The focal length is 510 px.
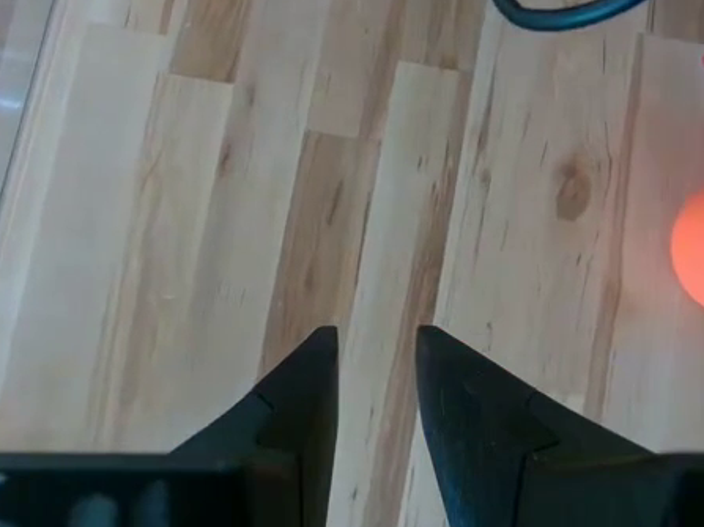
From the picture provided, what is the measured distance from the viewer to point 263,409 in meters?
0.068

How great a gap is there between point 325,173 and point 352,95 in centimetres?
4.8

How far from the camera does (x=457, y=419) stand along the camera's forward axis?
82 millimetres

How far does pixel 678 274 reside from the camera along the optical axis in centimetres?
28.1

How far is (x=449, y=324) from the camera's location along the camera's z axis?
0.916 ft

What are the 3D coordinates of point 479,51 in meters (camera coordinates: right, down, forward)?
(0.073, -0.121, 0.293)

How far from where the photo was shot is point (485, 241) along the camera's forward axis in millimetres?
284

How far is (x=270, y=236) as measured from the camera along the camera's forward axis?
11.02 inches

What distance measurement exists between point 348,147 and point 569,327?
0.157 m

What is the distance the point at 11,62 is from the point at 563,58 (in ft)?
1.033

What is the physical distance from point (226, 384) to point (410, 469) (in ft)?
0.356

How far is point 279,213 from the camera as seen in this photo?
281 mm

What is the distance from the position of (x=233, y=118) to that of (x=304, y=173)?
0.051 metres

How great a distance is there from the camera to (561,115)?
0.954 feet

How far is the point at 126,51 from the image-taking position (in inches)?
11.23

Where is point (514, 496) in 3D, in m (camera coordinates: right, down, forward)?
(0.020, 0.029, 0.064)

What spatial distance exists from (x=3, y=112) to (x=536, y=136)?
301mm

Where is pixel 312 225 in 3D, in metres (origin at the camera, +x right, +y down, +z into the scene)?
(-0.022, -0.021, 0.281)
